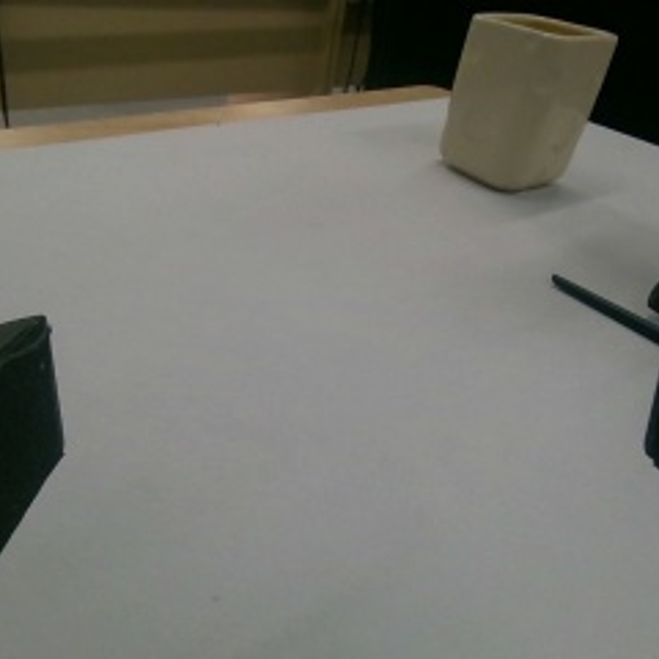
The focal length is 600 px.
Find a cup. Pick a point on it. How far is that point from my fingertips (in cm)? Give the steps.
Where the fingertips would meet: at (344, 340), depth ≈ 11.2 cm
Cup: at (536, 59), depth ≈ 38.7 cm
Forward = object depth - fingertip depth = 38.7 - 11.2 = 27.5 cm
Right of the fingertips ≈ 15.0 cm
Down from the fingertips ≈ -17.9 cm
Straight-line distance = √(forward² + right² + down²) = √(27.5² + 15.0² + (-17.9)²) = 36.1 cm
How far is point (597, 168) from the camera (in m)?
0.509
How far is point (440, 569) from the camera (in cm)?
18.5
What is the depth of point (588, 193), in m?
0.461
